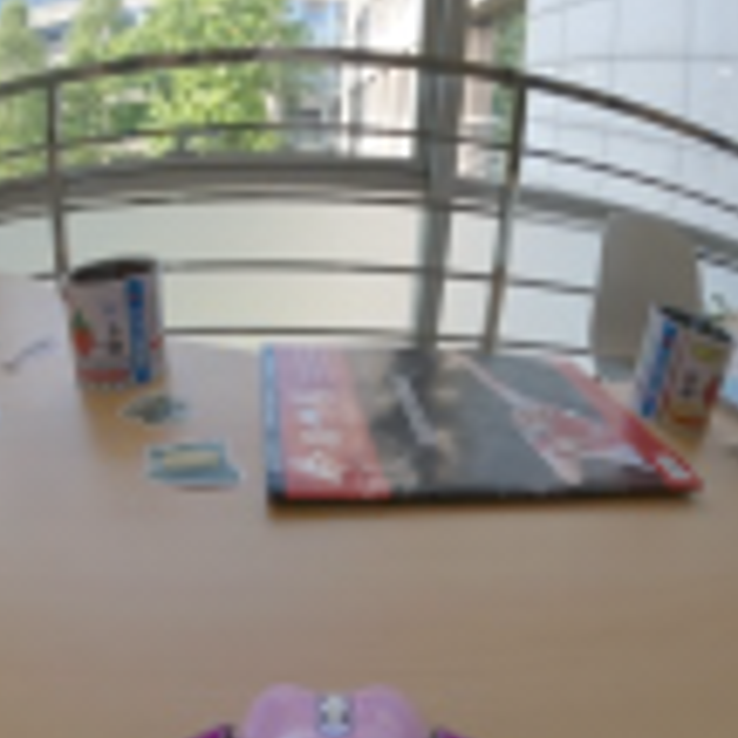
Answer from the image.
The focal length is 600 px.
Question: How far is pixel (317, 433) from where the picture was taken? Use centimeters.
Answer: Maybe 36.0 cm.

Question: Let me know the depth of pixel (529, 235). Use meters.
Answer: About 1.785 m from the camera.

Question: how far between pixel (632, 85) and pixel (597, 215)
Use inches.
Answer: Around 21.6 in, point to point.

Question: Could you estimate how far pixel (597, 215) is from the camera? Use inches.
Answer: Estimated at 70.0 in.

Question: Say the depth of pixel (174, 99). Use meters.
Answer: It's about 1.539 m away.

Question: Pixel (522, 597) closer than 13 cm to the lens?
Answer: no

